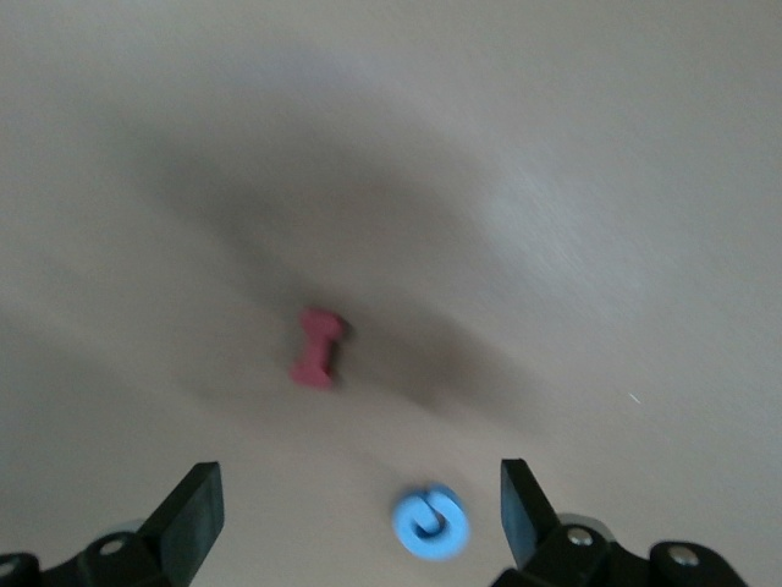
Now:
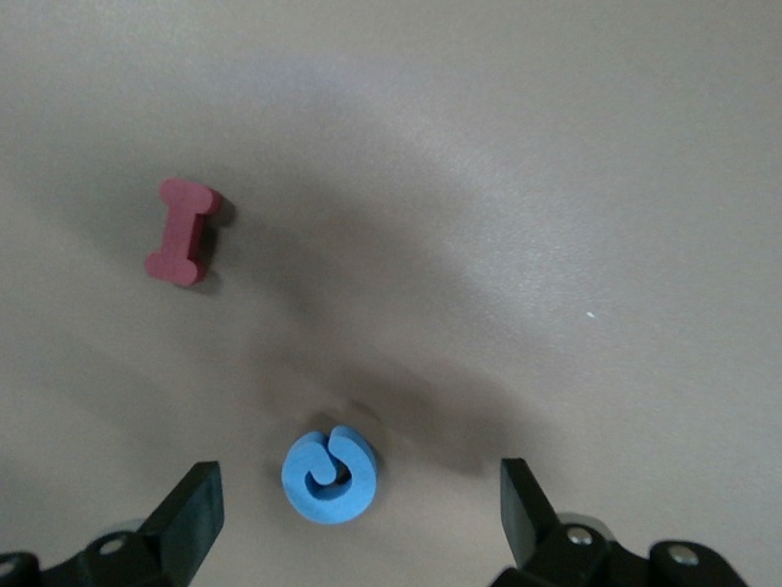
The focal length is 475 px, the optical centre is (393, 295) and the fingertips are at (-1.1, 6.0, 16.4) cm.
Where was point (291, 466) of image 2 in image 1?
[399, 515]
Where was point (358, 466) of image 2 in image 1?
[452, 515]
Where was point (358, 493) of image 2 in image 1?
[454, 536]
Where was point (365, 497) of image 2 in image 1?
[460, 538]
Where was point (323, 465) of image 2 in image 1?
[425, 515]
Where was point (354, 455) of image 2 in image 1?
[447, 506]
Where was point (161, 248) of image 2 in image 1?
[303, 365]
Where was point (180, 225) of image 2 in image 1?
[316, 348]
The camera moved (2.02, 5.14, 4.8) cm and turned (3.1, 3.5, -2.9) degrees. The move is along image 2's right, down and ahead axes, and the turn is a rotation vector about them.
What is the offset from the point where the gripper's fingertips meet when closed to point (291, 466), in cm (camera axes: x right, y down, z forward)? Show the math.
Same point in image 1: (399, 515)
Lens distortion: small
Without the rotation = (399, 515) rotated by (-3.1, -3.5, 2.9) degrees = (358, 547)
Disparity in y = 547 − 466 = 81 px
Pixels from centre = 547 − 295 = 252 px
Depth = (focal length × move down − pixels from centre × move ahead) / disparity = (475 × 5.14 − 252 × 4.8) / 81 = (2441.5 − 1209.6) / 81 = 1231.9 / 81 = 15.2 cm
Right of the camera = (x − centre x) × depth / focal length = (291 − 393) × 15.2 / 475 = -3.3 cm
Down from the camera = (y − centre y) × depth / focal length = (466 − 295) × 15.2 / 475 = 5.5 cm
Offset = (right, down, depth) − fingertips = (-3.3, 5.5, 15.2) − (-1.1, 6.0, 16.4) = (-2.2, -0.5, -1.2) cm
Between the fingers? maybe
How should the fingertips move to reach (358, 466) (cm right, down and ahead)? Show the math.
Same point in image 1: (452, 515)
Lens distortion: small
Without the rotation = (452, 515) rotated by (-3.1, -3.5, 2.9) degrees = (412, 548)
Disparity in y = 548 − 466 = 82 px
Pixels from centre = 548 − 295 = 253 px
Depth = (focal length × move down − pixels from centre × move ahead) / disparity = (475 × 5.14 − 253 × 4.8) / 82 = (2441.5 − 1214.4) / 82 = 1227.1 / 82 = 15.0 cm
Right of the camera = (x − centre x) × depth / focal length = (358 − 393) × 15.0 / 475 = -1.1 cm
Down from the camera = (y − centre y) × depth / focal length = (466 − 295) × 15.0 / 475 = 5.4 cm
Offset = (right, down, depth) − fingertips = (-1.1, 5.4, 15.0) − (-1.1, 6.0, 16.4) = (0.0, -0.6, -1.4) cm
Between the fingers? yes
